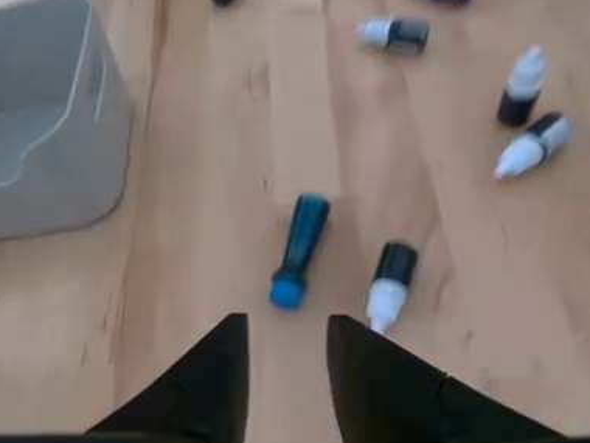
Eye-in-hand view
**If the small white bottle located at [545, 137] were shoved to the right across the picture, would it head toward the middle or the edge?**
the edge

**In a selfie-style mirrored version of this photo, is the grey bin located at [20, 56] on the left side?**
no

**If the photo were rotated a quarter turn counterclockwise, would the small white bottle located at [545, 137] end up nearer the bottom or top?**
top

